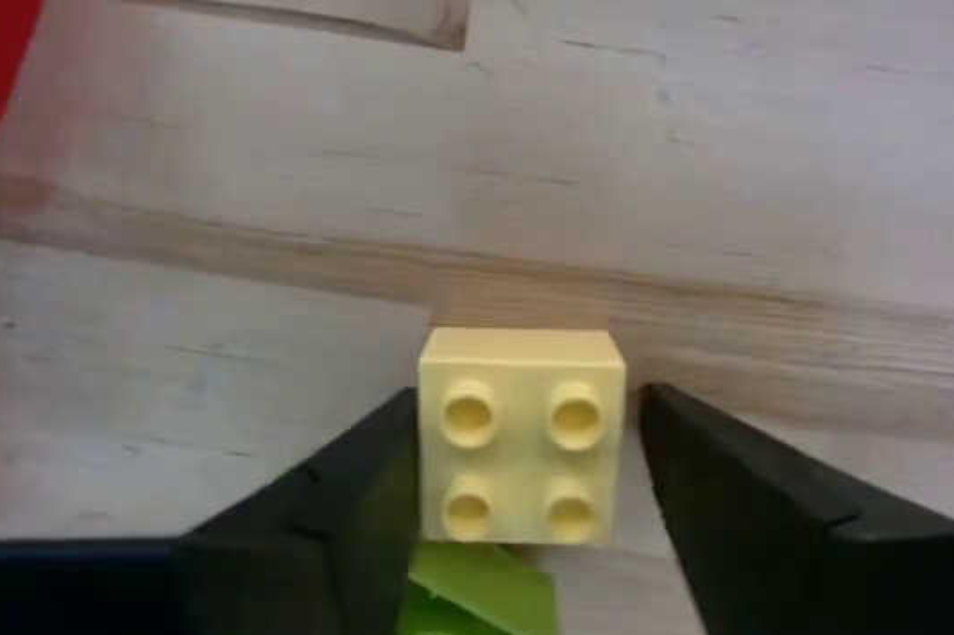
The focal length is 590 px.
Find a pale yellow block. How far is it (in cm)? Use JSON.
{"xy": [519, 387], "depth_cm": 8.8}
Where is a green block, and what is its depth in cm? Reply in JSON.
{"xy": [480, 598], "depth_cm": 9.5}
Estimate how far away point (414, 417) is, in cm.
9.2
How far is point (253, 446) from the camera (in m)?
0.114
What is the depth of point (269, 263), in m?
0.105
